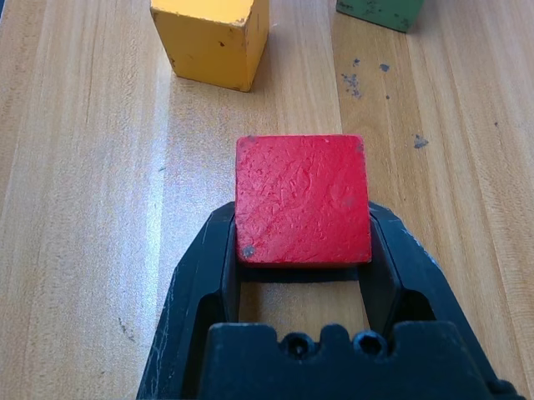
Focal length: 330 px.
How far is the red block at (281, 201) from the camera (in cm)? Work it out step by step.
Physical size ≈ 4.2 cm
Opposite edges: (235, 202), (368, 200)
Size in pixels = √((368 - 235)² + (202 - 200)²) = 133 px
Depth = focal length × physical size / size in pixels = 330 × 4.2 / 133 = 10.4 cm
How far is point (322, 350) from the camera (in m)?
0.06
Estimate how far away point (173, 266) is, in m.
0.14
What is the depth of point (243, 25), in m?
0.13
